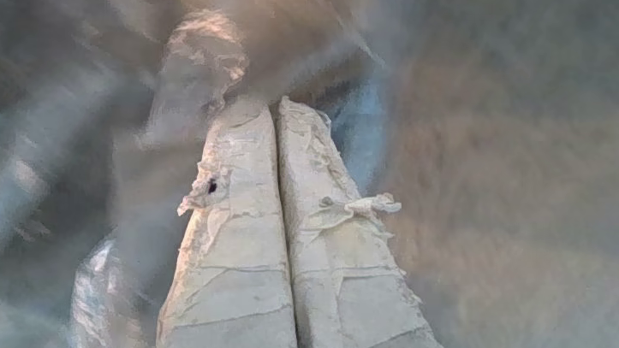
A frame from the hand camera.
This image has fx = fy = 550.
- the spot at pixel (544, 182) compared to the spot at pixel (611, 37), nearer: The spot at pixel (611, 37).
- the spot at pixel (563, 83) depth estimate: 43.1 cm.
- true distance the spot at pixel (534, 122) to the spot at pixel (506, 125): 2.0 cm.
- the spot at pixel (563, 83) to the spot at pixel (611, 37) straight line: 4.2 cm.
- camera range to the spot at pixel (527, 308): 54.4 cm.
